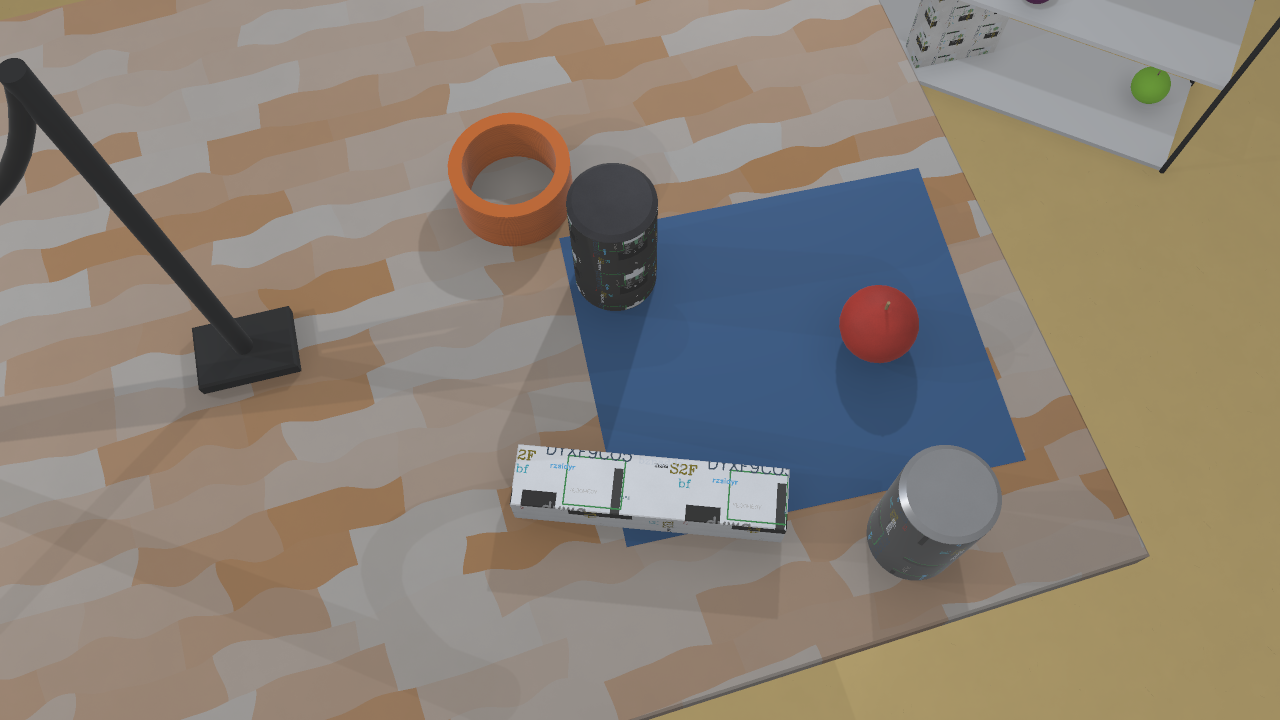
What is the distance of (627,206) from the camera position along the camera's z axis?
0.795 metres

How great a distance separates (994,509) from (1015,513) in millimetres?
137

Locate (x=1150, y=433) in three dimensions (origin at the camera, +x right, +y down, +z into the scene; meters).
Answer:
(0.843, 0.121, 1.843)

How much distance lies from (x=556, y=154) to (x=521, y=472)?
0.264m

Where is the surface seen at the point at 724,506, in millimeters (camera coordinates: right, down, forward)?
(60, 105, 796)

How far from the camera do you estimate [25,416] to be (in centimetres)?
86.6

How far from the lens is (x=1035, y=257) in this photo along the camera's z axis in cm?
197.0

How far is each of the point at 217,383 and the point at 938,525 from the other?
54.5 cm

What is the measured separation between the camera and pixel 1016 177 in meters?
2.033

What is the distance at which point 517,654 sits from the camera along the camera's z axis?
0.795 meters

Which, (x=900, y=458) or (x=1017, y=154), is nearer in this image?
(x=900, y=458)

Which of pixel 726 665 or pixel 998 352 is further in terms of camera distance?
pixel 998 352

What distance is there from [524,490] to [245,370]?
246mm

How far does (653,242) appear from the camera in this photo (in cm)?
82.7

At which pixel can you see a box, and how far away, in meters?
(650,493), 0.800 meters

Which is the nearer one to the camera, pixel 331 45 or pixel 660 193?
pixel 660 193

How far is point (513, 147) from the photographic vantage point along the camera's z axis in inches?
37.08

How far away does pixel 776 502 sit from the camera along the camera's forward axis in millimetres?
797
